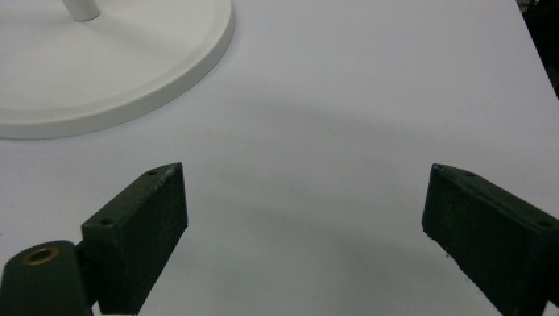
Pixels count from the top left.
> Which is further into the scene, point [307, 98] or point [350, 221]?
point [307, 98]
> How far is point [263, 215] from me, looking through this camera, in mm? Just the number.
128
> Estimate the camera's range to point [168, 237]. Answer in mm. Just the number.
80
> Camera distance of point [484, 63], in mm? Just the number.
192
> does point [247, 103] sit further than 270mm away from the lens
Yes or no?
no
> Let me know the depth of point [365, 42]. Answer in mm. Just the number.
201
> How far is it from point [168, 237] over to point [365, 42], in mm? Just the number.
184
